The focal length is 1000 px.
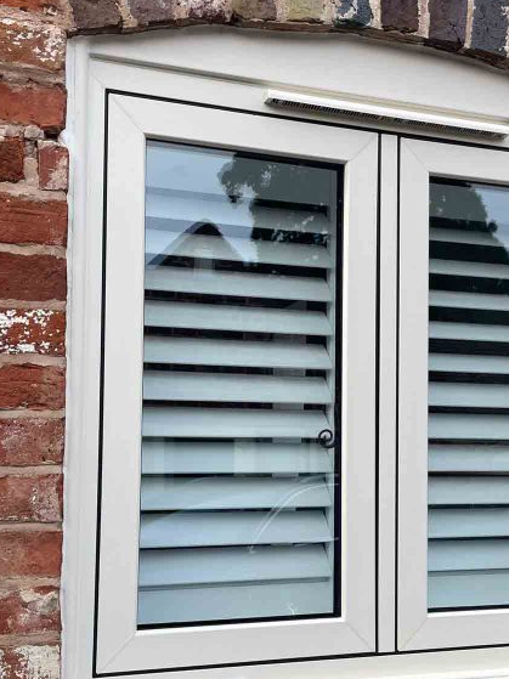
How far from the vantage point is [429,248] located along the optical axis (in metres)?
2.40

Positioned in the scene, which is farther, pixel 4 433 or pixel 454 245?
pixel 454 245

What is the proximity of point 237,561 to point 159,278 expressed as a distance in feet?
2.12

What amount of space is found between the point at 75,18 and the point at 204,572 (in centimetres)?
118

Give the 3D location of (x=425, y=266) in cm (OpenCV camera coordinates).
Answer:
(41, -17, 237)

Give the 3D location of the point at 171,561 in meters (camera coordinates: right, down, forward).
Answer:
(-0.18, 0.48, 2.16)

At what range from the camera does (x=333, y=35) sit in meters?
2.32

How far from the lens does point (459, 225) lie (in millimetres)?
2442

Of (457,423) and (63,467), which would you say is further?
(457,423)

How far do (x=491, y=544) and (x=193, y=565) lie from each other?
2.45 feet

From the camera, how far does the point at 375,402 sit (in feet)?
7.53

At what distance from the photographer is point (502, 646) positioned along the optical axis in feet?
7.57

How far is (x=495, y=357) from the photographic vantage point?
2.45 meters

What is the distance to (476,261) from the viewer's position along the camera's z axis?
2.46 meters

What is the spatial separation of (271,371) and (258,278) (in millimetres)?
212

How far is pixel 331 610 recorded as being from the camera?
223 cm

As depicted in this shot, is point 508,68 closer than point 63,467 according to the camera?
No

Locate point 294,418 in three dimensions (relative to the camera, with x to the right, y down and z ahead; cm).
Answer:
(9, 18, 228)

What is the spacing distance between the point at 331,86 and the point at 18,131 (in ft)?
2.33

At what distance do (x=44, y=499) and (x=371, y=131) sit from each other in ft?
3.67

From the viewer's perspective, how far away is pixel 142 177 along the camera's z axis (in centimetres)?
220
